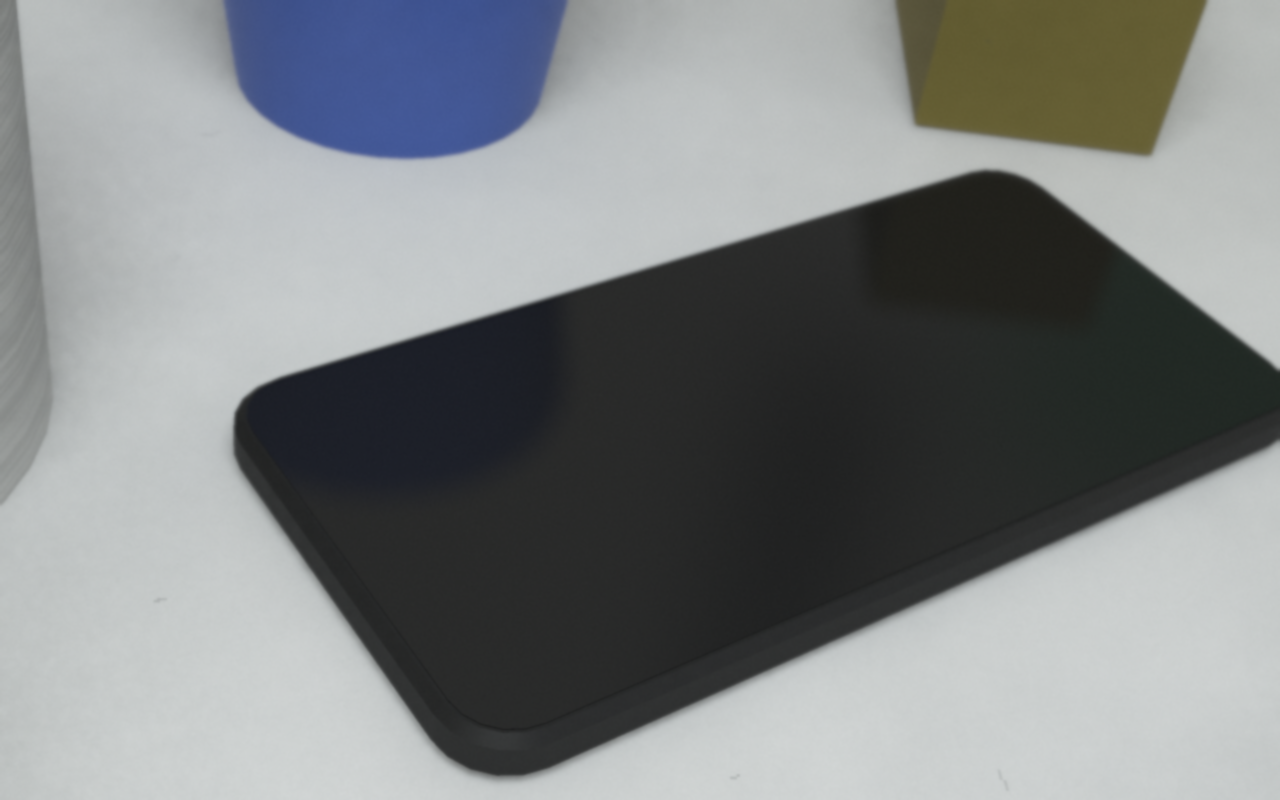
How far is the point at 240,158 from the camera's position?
0.332 metres

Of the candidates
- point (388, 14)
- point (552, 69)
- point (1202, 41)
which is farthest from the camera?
point (1202, 41)

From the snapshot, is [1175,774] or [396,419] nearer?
[1175,774]

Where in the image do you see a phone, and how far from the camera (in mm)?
(737,456), 276 mm

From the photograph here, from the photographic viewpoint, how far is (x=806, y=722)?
0.818 ft

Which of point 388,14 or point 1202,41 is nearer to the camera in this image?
point 388,14

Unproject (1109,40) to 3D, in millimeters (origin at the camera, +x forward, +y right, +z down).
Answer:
(357, 90, -69)

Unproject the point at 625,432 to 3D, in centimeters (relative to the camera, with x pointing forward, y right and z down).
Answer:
(27.7, -0.2, 0.5)

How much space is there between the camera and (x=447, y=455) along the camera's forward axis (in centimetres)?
26.8

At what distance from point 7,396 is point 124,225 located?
0.218 ft

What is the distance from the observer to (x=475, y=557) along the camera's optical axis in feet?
0.830

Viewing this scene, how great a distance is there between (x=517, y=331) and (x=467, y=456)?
0.031 metres

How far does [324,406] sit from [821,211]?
11.2 cm

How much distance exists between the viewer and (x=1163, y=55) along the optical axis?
1.176 ft

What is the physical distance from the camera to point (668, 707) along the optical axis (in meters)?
0.244

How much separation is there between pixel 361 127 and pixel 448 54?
22 mm

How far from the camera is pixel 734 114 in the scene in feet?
1.199

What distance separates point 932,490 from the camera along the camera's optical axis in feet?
0.905
